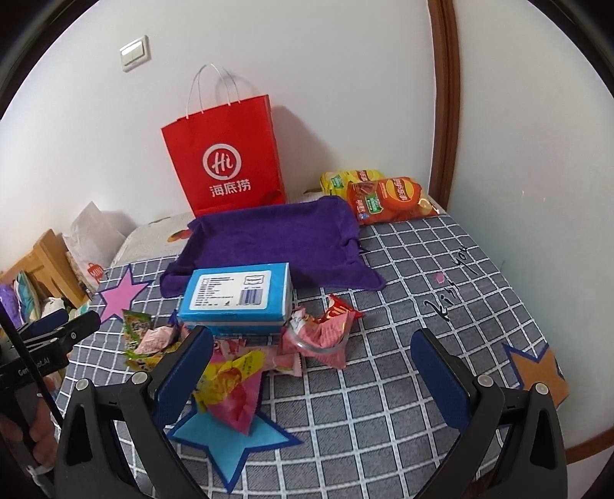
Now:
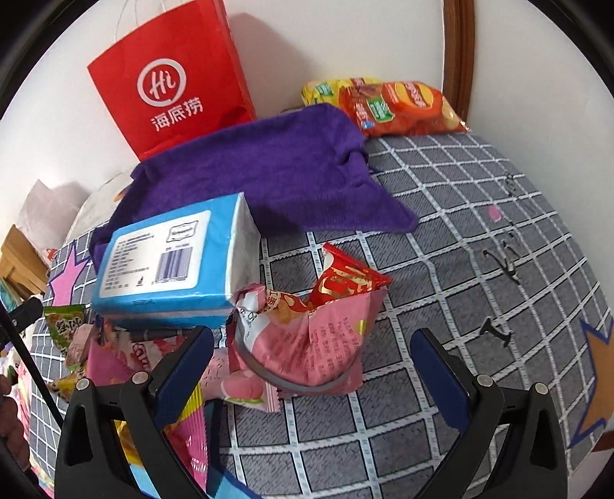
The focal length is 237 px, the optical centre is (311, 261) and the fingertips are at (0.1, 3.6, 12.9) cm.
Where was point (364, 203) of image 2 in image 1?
[354, 273]
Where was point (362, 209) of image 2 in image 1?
[353, 276]
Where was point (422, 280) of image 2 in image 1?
[382, 316]
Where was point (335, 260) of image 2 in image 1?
[335, 303]
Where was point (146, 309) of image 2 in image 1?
[231, 319]
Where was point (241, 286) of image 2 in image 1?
[287, 311]
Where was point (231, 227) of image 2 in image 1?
[284, 281]
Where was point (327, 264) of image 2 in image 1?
[330, 305]
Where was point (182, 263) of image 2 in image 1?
[257, 296]
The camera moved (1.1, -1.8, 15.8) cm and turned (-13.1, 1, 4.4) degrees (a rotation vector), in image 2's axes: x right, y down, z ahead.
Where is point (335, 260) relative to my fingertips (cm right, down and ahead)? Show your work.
Match in image 1: (335, 303)
Lens distortion: small
Corrected for the turn = (335, 303) rotated by (13.1, -1, -4.4) degrees = (332, 247)
Parallax in y = 247 - 260 = -13 px
Pixels from centre = 247 - 261 = -14 px
Depth = (focal length * move down - pixels from centre * move ahead) / parallax = (237 * (-1.8) - (-14) * 15.8) / (-13) = (-426.6 - (-221.2)) / (-13) = -205.4 / (-13) = 15.8 cm
Right of the camera = (x - centre x) * depth / focal length = (335 - 311) * 15.8 / 237 = 1.6 cm
Down from the camera = (y - centre y) * depth / focal length = (260 - 261) * 15.8 / 237 = -0.1 cm
Offset = (right, down, depth) - fingertips = (1.6, -0.1, 15.8) - (0.1, 3.6, 12.9) = (1.5, -3.7, 2.9) cm
If I closed now, would that point be between the fingertips? no
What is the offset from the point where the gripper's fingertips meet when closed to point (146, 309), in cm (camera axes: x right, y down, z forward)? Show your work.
Match in image 1: (231, 319)
Lens distortion: too large to triangulate
Depth by eye ≈ 14.0 cm
Right of the camera ≈ -12.2 cm
Down from the camera ≈ 3.5 cm
Offset = (right, down, depth) - fingertips = (-12.2, 3.5, 14.0) - (0.1, 3.6, 12.9) = (-12.3, -0.1, 1.1) cm
If I closed now, would that point be between the fingertips? no
